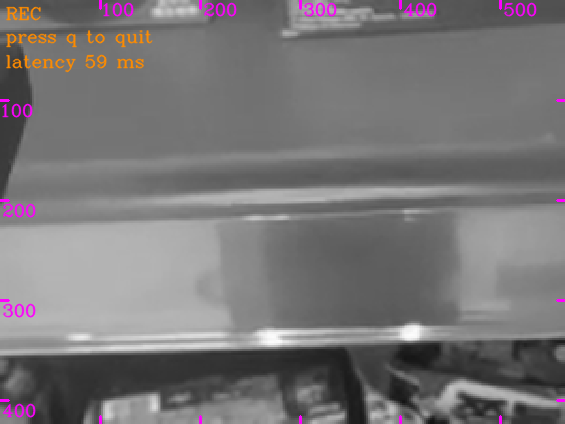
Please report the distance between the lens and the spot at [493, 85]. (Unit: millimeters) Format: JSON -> {"estimate_mm": 257}
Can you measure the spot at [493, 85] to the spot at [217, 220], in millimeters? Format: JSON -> {"estimate_mm": 83}
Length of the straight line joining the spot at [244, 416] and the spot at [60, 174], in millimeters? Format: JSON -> {"estimate_mm": 353}
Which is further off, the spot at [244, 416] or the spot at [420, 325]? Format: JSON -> {"estimate": "spot at [244, 416]"}
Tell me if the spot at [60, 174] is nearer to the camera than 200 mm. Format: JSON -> {"estimate": false}
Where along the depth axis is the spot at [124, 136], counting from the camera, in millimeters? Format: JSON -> {"estimate_mm": 254}
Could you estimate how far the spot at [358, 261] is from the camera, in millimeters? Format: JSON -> {"estimate_mm": 243}
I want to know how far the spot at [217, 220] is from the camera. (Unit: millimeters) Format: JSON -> {"estimate_mm": 240}
